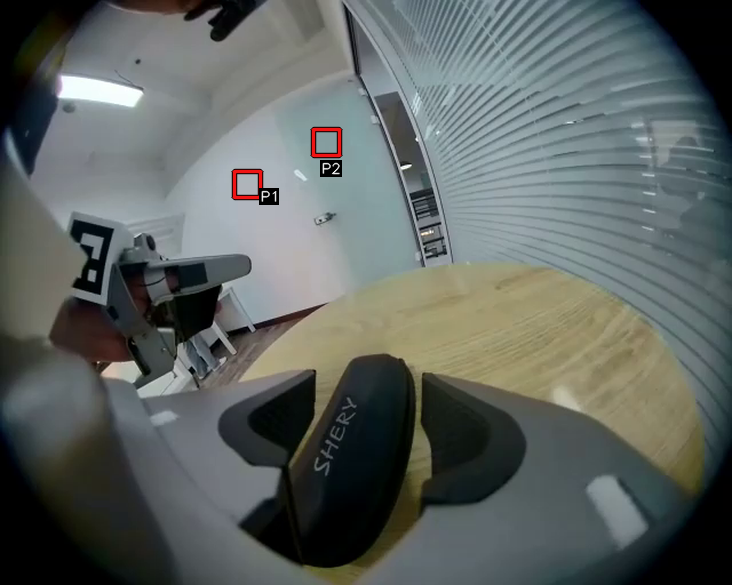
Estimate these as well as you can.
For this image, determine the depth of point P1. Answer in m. 1.46
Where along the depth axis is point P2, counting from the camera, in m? 1.27
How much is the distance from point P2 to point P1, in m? 0.95
